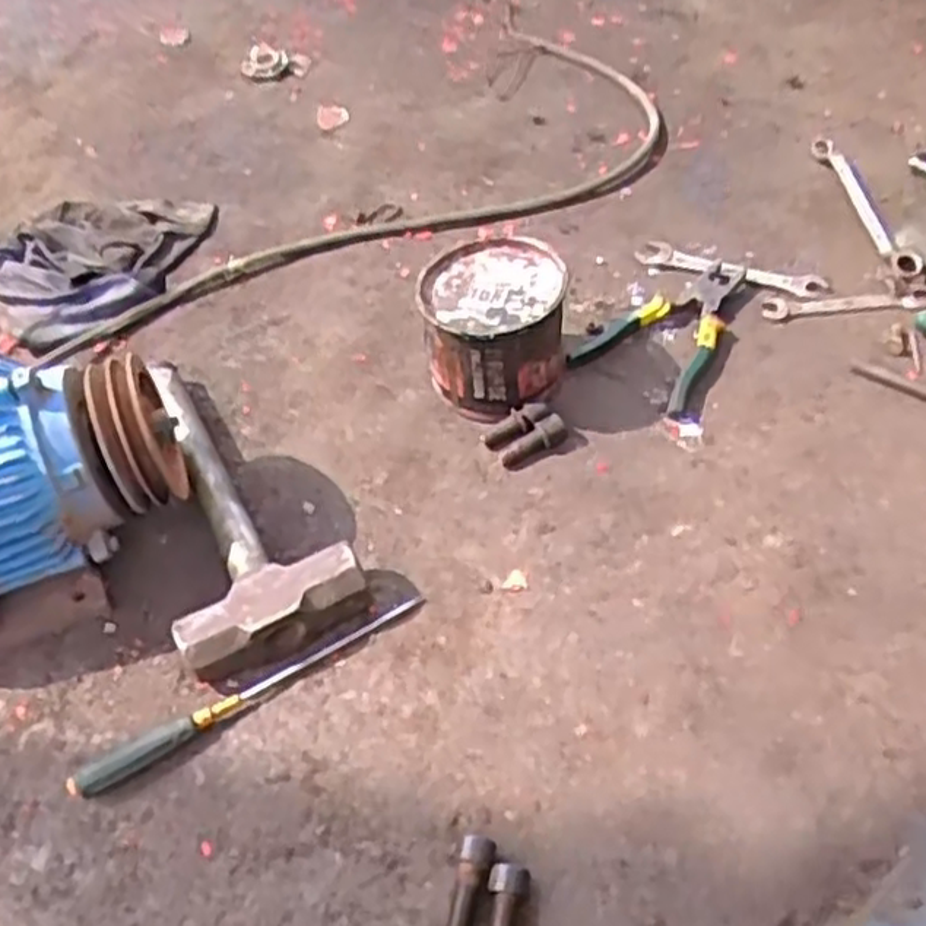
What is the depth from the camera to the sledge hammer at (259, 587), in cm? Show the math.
Edges: (171, 364), (200, 680)
Physical size across the view ≈ 25.8 cm
Apparent size = √((200 - 171)² + (680 - 364)²) = 317 px
Focal length ≈ 950 px
Depth = focal length × physical size / apparent size = 950 × 25.8 / 317 = 77.3 cm
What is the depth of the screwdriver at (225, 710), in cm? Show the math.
Edges: (66, 791), (424, 600)
Physical size across the view ≈ 29.0 cm
Apparent size = √((424 - 66)² + (791 - 600)²) = 406 px
Depth = focal length × physical size / apparent size = 950 × 29.0 / 406 = 67.9 cm
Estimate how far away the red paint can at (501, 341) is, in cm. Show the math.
Edges: (492, 238), (492, 422)
Physical size across the view ≈ 15.9 cm
Apparent size = 422 - 238 = 184 px
Depth = focal length × physical size / apparent size = 950 × 15.9 / 184 = 82.1 cm
